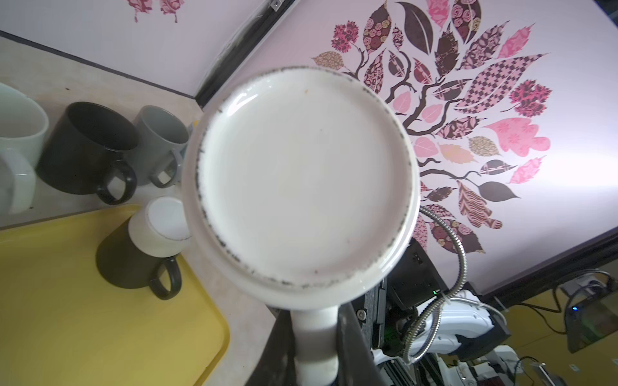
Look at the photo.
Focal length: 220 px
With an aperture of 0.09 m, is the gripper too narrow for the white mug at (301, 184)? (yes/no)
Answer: no
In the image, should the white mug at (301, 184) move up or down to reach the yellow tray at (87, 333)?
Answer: down
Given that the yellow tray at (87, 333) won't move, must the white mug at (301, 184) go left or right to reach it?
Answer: left
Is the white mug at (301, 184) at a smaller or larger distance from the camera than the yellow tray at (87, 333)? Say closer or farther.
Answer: closer
